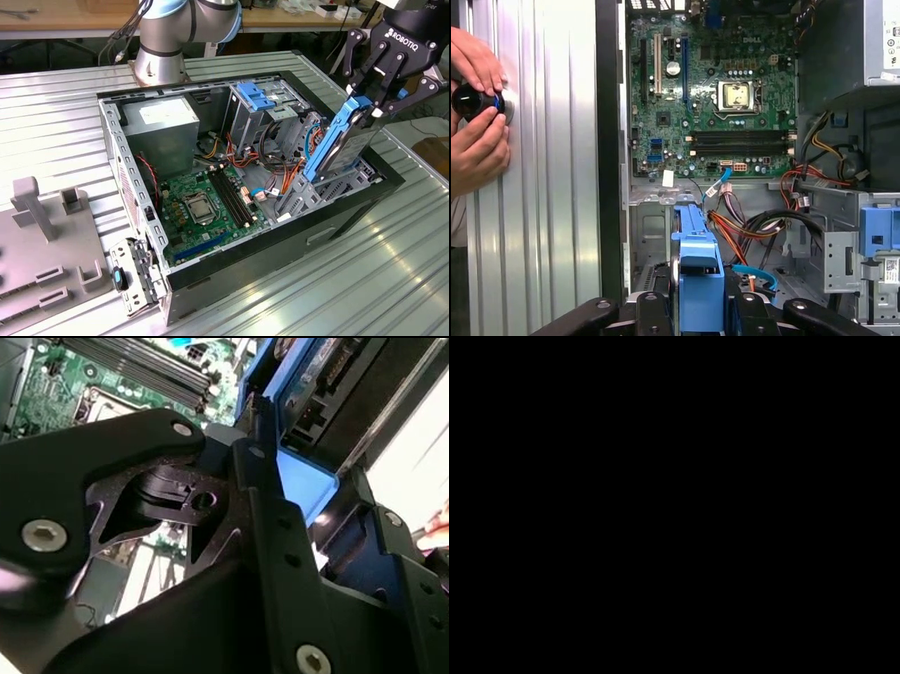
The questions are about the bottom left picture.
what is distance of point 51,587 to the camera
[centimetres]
About 7 cm.
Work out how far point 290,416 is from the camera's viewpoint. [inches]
About 6 in.
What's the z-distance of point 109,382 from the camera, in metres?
About 0.42 m.
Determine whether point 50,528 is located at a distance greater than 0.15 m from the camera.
No.
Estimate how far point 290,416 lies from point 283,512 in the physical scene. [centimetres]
About 6 cm.
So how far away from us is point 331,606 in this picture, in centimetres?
About 9 cm.
